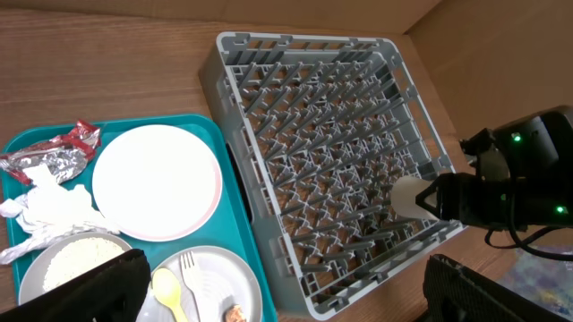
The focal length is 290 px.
**Find the left/right offset of the bowl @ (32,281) relative to the tips of the gripper. Answer in centimetres.**
29.5 centimeters left

**Find the left/right offset of the teal tray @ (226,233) relative to the tips of the gripper. Answer in centimetres.**
10.3 centimeters left

**Along the approach vector, what's the offset from the TCP to the teal tray (centimetres)?**
31.5 centimeters

**What's the depth of the bowl in this frame (centimetres)?**
33.5 centimeters

**Up or down, and how much, to bring the fingers in line with the bowl in the wrist camera picture (centimetres)?**
20.0 centimeters down

